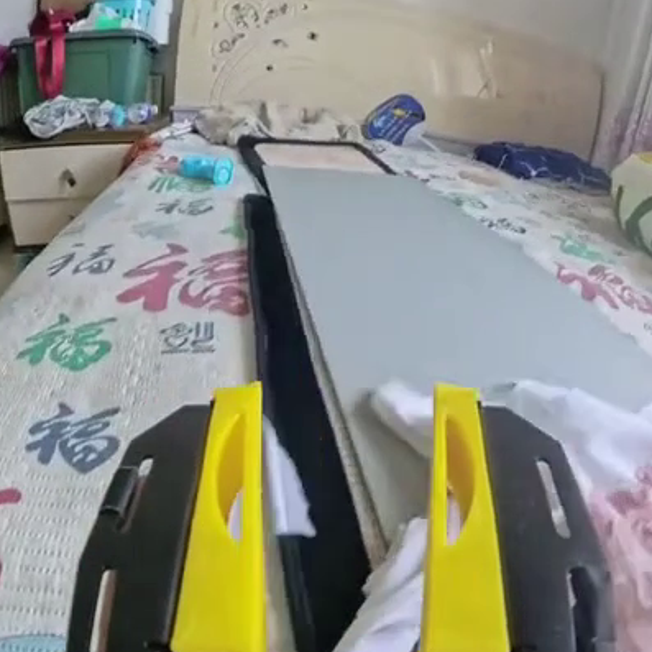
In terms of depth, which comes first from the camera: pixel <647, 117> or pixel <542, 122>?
Pixel <647, 117> sits closer.
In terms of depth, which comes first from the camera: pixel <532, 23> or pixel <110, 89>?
Pixel <110, 89> sits closer.
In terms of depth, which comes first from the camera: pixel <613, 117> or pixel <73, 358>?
Pixel <73, 358> sits closer.
